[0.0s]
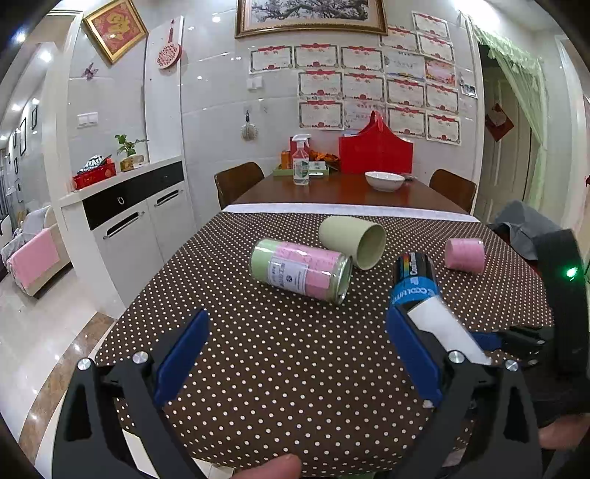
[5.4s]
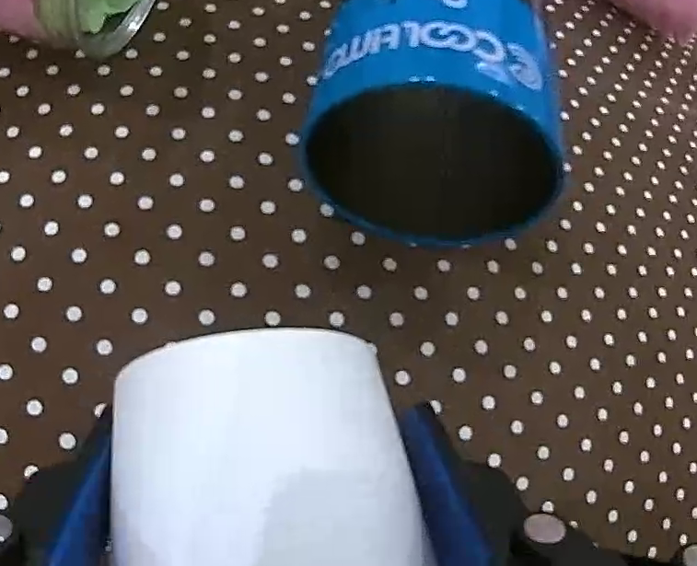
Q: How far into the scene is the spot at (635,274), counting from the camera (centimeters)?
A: approximately 22.1 cm
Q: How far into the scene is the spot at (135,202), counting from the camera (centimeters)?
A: approximately 17.1 cm
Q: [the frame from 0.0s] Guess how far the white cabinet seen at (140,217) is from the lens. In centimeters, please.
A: approximately 106.5 cm
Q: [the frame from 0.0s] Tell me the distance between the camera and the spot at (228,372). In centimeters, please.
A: approximately 20.9 cm
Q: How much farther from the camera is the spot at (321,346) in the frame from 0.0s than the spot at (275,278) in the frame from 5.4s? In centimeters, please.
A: 6.7 cm
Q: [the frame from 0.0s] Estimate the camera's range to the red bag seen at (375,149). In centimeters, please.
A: approximately 110.0 cm
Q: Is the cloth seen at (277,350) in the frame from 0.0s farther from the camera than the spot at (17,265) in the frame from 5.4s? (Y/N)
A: Y
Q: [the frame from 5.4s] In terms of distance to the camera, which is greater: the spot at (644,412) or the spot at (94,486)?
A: the spot at (644,412)
